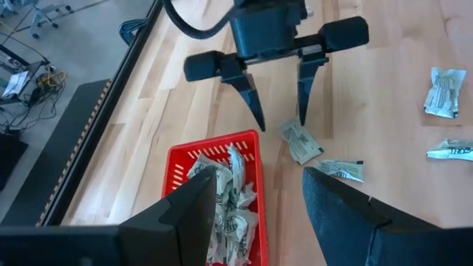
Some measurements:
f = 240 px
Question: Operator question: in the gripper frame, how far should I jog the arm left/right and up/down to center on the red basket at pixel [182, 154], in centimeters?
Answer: 7.8 centimeters left and 6.6 centimeters down

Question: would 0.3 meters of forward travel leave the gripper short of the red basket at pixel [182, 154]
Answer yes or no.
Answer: no

